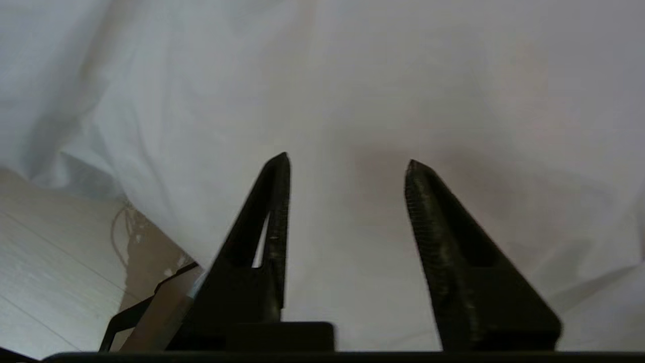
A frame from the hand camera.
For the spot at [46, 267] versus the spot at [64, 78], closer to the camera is the spot at [64, 78].
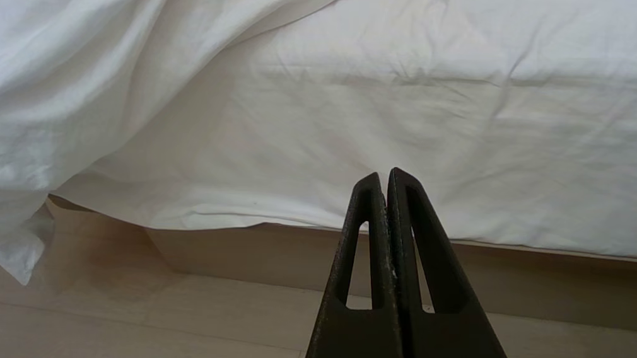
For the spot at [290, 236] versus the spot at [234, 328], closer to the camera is the spot at [290, 236].
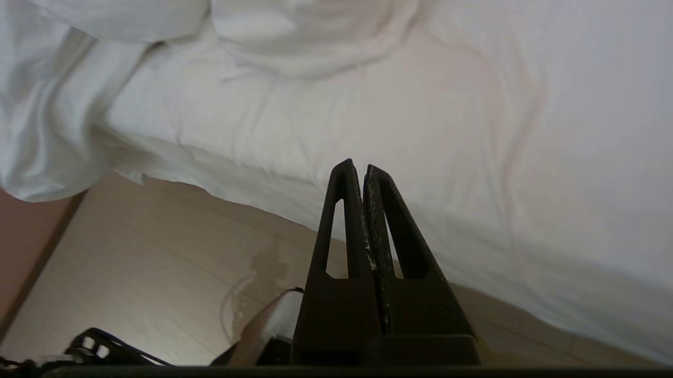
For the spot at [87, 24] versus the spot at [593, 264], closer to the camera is the spot at [593, 264].
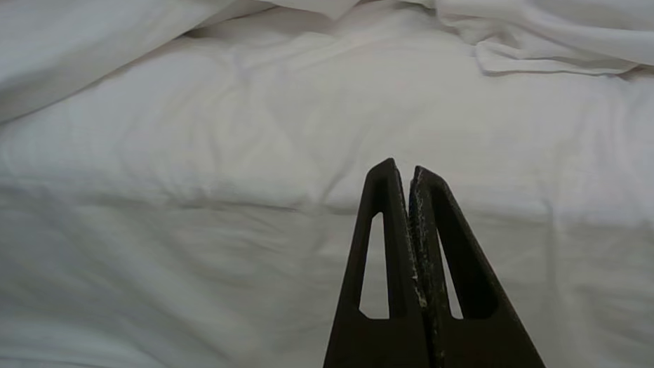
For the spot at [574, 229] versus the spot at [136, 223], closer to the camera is the spot at [574, 229].
